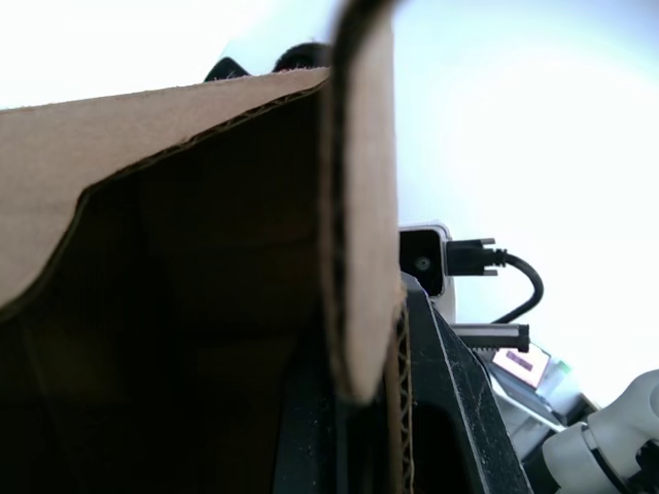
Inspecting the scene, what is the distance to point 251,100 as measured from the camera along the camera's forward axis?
0.061 meters

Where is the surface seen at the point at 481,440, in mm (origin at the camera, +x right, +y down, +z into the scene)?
(22, 28, 58)

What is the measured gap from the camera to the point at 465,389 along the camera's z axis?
63 mm

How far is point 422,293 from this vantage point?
77 mm

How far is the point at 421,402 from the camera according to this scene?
6.1 cm

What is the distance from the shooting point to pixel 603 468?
31.1 cm

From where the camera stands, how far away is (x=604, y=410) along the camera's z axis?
13.34 inches

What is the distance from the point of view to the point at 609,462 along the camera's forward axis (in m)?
0.310

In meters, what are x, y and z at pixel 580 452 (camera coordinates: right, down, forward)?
(0.205, 0.170, 0.328)

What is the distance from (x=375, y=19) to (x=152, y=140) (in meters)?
0.037

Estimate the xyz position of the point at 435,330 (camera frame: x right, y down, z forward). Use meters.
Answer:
(0.018, 0.015, 0.070)

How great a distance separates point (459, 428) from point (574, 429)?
14.84 inches

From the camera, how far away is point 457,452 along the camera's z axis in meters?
0.056

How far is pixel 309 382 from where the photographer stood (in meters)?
0.065
